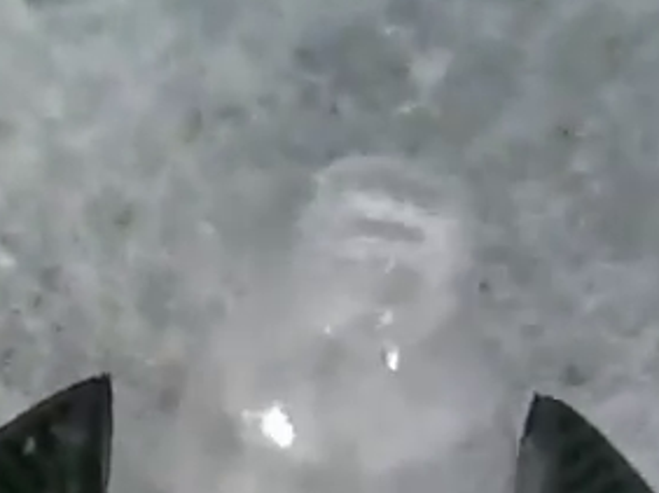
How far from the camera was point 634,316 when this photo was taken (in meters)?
0.152

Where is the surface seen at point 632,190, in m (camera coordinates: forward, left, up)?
(0.144, -0.040, 0.007)

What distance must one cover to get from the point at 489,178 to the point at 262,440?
52 mm

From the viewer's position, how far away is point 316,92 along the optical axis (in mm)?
137

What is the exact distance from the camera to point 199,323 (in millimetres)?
150

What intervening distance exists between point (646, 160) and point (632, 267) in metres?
0.016

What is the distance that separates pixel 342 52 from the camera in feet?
0.442

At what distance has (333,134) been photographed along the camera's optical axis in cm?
13.9

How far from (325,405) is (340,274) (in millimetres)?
22

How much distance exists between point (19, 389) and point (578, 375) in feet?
0.267

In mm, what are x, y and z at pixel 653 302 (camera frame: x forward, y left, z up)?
(152, -45, -8)

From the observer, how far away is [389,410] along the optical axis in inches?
6.19

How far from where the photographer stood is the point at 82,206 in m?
0.141

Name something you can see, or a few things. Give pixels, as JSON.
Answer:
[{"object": "clear bottle", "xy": [335, 463]}]

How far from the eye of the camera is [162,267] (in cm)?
14.6
